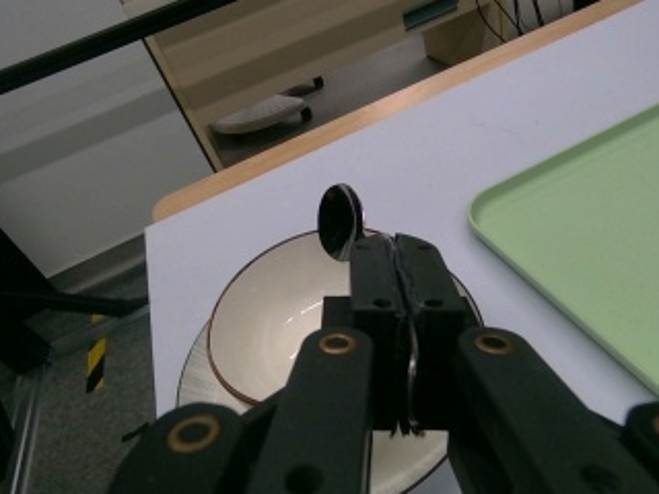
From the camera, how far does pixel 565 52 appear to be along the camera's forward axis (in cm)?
50.4

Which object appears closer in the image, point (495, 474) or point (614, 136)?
point (495, 474)

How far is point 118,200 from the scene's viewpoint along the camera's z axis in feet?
4.74

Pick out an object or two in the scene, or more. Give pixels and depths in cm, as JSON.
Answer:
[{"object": "bowl", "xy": [262, 318], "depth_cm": 26.0}, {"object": "plate", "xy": [200, 375], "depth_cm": 26.9}]

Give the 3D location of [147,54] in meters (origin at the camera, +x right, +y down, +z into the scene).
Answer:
(-0.512, -0.543, 1.272)

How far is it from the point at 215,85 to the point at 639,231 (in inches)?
53.61

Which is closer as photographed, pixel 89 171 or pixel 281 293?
pixel 281 293

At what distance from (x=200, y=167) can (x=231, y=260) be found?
1.18 meters

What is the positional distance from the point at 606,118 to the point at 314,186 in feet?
0.90

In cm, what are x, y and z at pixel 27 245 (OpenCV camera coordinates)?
(-93.5, -0.3, 141.1)

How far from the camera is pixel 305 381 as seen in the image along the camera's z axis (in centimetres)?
6.4

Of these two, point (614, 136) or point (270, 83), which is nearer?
point (614, 136)

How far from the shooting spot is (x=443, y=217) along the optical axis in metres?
0.35

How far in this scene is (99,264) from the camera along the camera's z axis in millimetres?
1505

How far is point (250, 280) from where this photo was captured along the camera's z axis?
258 mm

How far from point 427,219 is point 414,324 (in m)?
0.29

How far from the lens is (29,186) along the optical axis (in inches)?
52.41

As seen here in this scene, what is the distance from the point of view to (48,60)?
957mm
